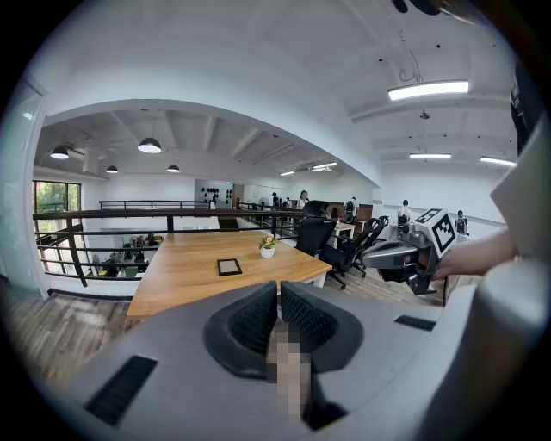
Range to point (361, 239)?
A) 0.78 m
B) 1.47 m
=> B
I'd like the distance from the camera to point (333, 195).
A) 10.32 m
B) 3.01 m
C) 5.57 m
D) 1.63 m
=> C
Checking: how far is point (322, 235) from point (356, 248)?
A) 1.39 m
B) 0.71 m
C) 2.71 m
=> B
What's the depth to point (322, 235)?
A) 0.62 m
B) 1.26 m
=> B
